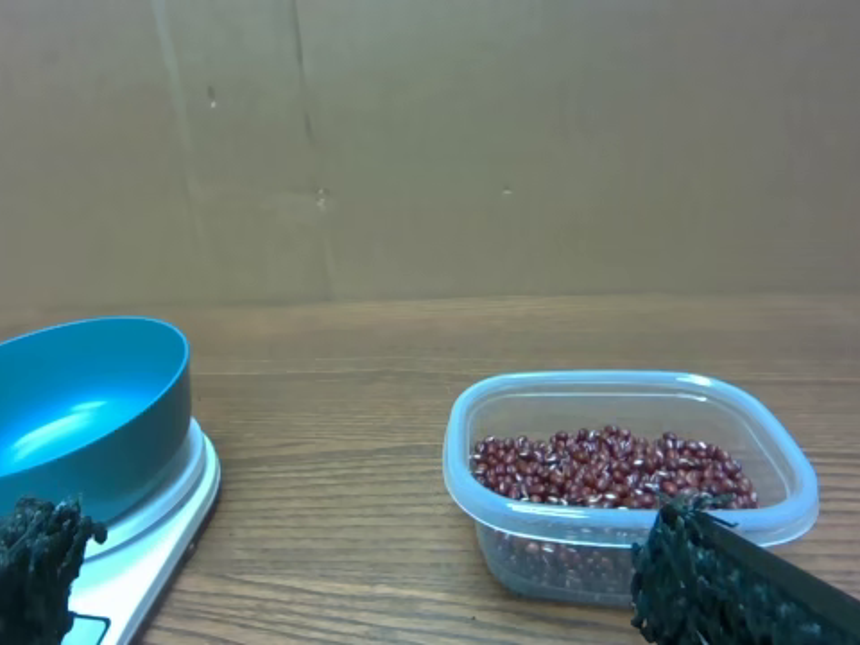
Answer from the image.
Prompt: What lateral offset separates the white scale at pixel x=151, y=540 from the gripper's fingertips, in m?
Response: left 0.121

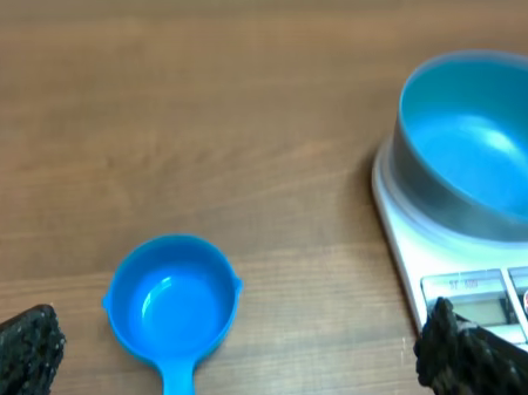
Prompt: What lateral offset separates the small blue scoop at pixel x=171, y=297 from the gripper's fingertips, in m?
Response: left 0.058

